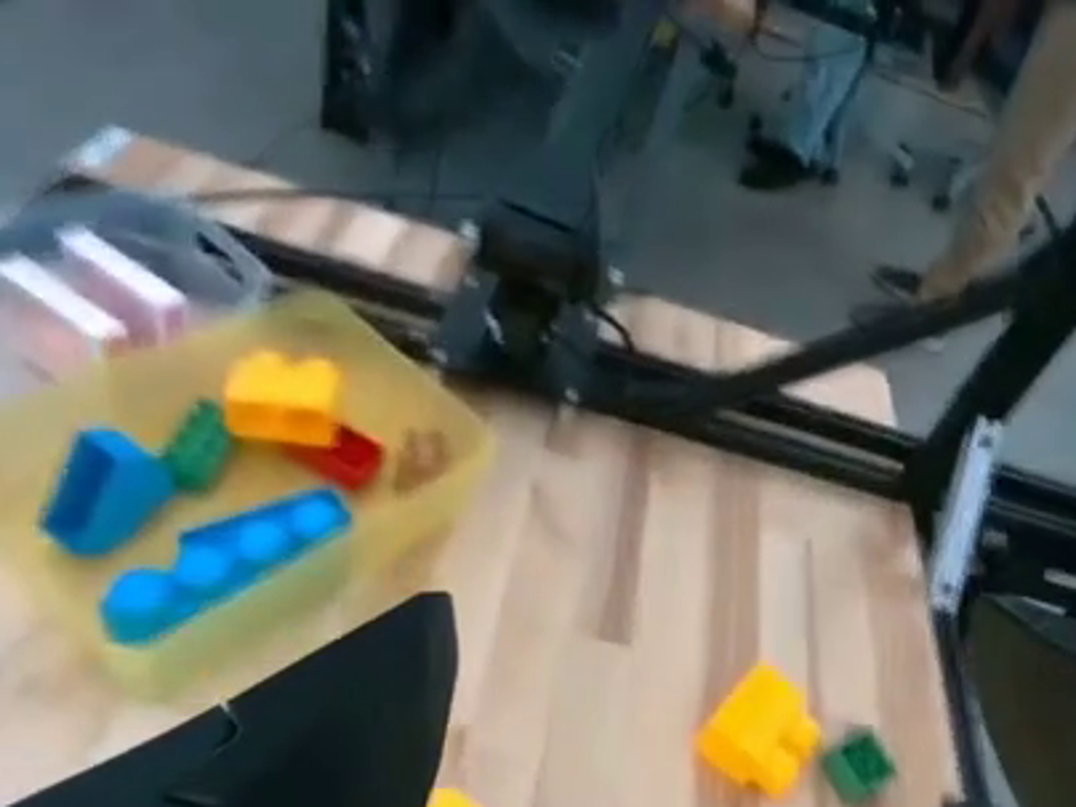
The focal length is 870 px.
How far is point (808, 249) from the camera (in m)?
2.739
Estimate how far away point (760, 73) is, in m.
3.346
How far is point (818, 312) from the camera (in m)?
2.488
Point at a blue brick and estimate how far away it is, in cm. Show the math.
Pixel: (233, 549)
Opposite edges: (105, 619), (336, 498)
Apparent span = √((336 − 105)² + (619 − 498)²) = 261 px
True span ≈ 12.9 cm
Distance = focal length × true span / apparent span = 870 × 12.9 / 261 = 43.0 cm
